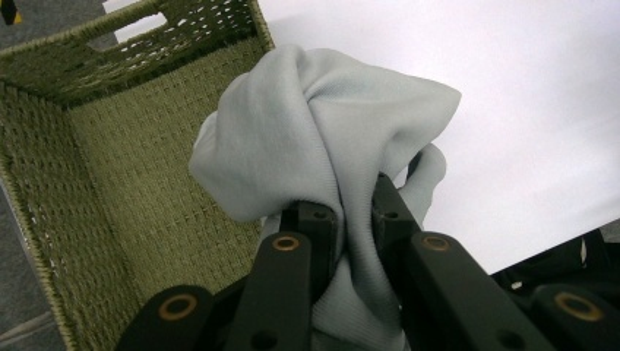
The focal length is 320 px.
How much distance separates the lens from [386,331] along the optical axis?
0.267 feet

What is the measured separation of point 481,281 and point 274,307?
40mm

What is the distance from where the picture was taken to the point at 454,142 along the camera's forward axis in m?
0.402

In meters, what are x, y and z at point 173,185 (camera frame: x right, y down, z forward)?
(-0.165, 0.011, 0.382)

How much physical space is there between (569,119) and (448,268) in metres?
0.472

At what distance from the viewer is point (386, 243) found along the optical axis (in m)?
0.083

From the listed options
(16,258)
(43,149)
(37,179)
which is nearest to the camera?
(37,179)

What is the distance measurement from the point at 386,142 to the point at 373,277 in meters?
0.041

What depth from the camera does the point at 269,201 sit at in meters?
0.106

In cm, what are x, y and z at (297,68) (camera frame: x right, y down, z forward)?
(-0.4, -3.5, 10.4)

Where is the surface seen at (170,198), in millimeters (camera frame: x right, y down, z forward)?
(-169, 27, 382)

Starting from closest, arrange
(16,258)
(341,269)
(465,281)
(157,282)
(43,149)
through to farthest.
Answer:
(465,281) → (341,269) → (43,149) → (157,282) → (16,258)

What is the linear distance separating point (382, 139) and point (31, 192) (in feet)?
1.094

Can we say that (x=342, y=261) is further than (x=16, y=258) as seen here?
No

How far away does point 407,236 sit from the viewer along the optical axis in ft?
0.267

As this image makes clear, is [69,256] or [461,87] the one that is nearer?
[69,256]

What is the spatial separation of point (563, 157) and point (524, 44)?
0.155 m

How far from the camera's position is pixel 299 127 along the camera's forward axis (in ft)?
0.306

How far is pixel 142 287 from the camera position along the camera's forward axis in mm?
380

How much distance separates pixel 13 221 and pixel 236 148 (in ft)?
4.311

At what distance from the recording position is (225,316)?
0.065 metres

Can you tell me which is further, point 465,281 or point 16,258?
point 16,258

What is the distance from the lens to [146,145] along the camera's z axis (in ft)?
1.251
